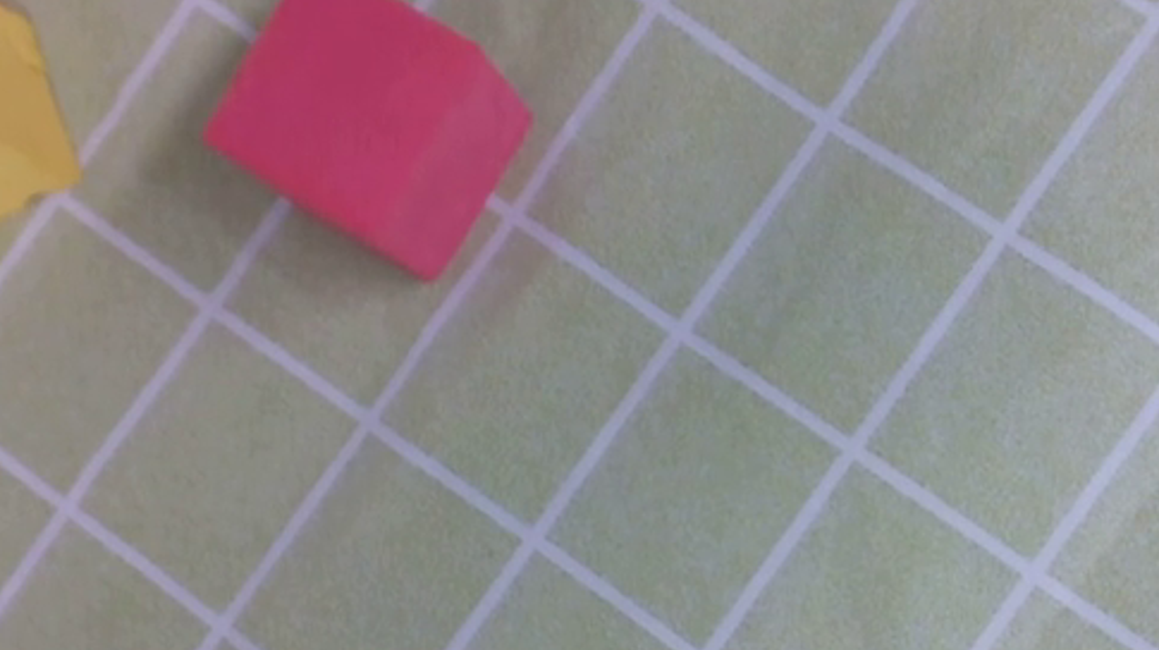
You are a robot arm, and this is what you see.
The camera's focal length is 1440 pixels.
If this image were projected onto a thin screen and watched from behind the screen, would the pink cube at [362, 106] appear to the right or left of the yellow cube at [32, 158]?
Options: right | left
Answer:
left
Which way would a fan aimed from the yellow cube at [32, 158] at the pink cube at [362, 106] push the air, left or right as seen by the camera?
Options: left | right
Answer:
right
